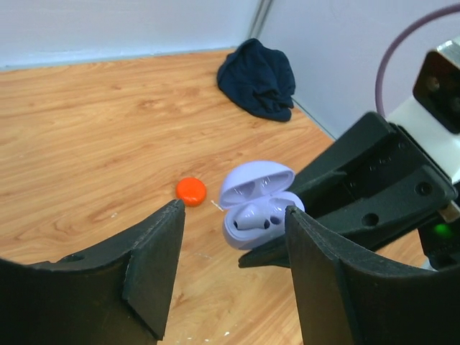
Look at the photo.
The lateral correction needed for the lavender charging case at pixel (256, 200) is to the right.
